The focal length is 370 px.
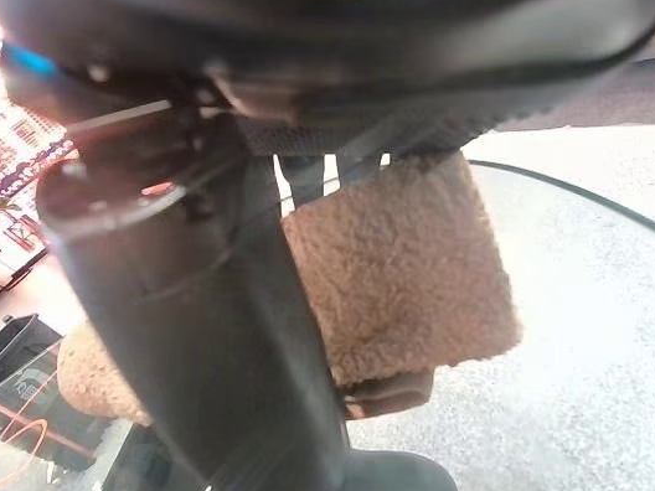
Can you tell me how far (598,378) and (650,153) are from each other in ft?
1.43

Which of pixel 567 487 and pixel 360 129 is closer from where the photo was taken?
pixel 360 129

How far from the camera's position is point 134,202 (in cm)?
5.5

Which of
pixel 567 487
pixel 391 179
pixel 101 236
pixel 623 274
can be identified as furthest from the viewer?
pixel 623 274

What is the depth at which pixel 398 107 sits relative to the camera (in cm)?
5.7

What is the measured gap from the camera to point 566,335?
485mm

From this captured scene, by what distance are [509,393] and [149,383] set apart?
49.3 centimetres

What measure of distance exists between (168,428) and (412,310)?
0.06 metres

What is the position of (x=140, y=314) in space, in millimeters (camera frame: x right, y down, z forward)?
(-32, 12, 62)

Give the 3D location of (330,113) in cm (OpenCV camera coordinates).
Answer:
(0.0, -2.0, 5.8)

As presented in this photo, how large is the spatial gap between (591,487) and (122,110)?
48.1cm

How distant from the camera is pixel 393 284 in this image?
0.285 feet

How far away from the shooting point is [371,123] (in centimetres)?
6.1

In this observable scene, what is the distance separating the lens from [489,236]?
3.37 inches

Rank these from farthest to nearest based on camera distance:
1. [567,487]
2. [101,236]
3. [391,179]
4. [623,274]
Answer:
[623,274]
[567,487]
[391,179]
[101,236]

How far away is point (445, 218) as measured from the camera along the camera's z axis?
82mm

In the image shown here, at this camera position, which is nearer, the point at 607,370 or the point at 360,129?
the point at 360,129

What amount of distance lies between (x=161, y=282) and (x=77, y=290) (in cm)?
1.3

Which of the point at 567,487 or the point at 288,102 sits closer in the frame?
the point at 288,102

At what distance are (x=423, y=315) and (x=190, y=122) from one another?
0.210ft

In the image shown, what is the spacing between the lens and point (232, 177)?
0.06m

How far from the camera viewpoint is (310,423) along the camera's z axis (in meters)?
0.09

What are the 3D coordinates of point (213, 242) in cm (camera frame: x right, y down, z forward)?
(-1.9, -0.1, 6.1)
